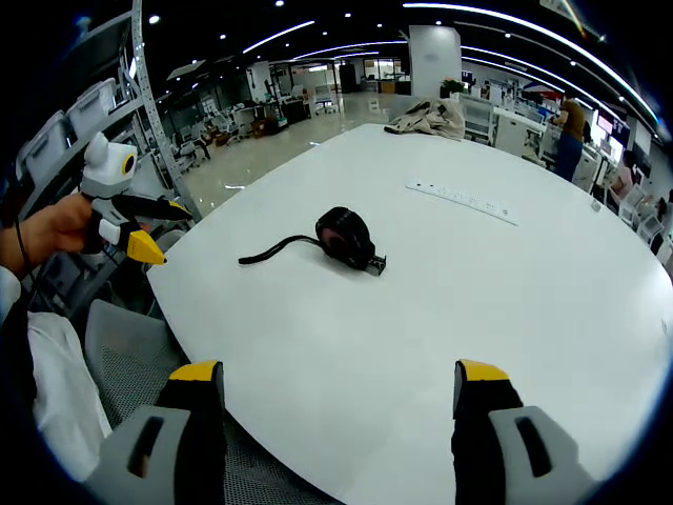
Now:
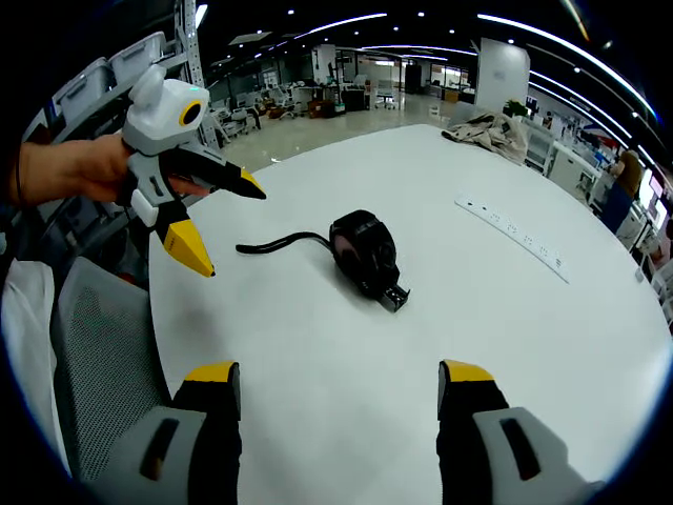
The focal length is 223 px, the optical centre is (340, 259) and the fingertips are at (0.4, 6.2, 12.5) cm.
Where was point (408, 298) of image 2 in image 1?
[386, 262]
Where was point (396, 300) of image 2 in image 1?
[378, 265]
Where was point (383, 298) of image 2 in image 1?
[367, 267]
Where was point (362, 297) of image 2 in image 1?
[351, 270]
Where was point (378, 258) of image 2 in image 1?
[358, 237]
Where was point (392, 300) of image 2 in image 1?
[375, 266]
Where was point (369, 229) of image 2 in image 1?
[346, 219]
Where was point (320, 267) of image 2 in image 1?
[313, 259]
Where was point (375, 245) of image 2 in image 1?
[354, 229]
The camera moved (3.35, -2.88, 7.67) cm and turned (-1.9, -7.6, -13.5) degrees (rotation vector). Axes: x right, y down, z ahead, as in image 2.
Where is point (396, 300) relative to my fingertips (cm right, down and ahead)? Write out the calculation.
In image 1: (378, 265)
Lens distortion: small
Without the rotation = (378, 265) rotated by (1.9, 7.6, 13.5) degrees = (407, 270)
Disparity in y = 270 - 300 = -30 px
Pixels from centre = 270 - 259 = 11 px
Depth = (focal length * move down - pixels from centre * move ahead) / disparity = (223 * (-2.88) - 11 * 7.67) / (-30) = (-642.24 - 84.37) / (-30) = -726.61 / (-30) = 24.2 cm
Right of the camera ~ 6.3 cm
Down from the camera ~ 4.6 cm
From the fingertips = (right, down, depth) - fingertips = (6.3, 4.6, 24.2) - (0.4, 6.2, 12.5) = (5.9, -1.6, 11.7) cm
Between the fingers? no
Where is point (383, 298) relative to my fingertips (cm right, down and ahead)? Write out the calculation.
In image 1: (367, 267)
Lens distortion: small
Without the rotation = (367, 267) rotated by (1.9, 7.6, 13.5) degrees = (396, 270)
Disparity in y = 270 - 298 = -28 px
Pixels from centre = 270 - 259 = 11 px
Depth = (focal length * move down - pixels from centre * move ahead) / disparity = (223 * (-2.88) - 11 * 7.67) / (-28) = (-642.24 - 84.37) / (-28) = -726.61 / (-28) = 26.0 cm
Right of the camera = (x - centre x) * depth / focal length = (383 - 340) * 26.0 / 223 = 5.0 cm
Down from the camera = (y - centre y) * depth / focal length = (298 - 259) * 26.0 / 223 = 4.5 cm
From the fingertips = (right, down, depth) - fingertips = (5.0, 4.5, 26.0) - (0.4, 6.2, 12.5) = (4.6, -1.7, 13.5) cm
Between the fingers? no
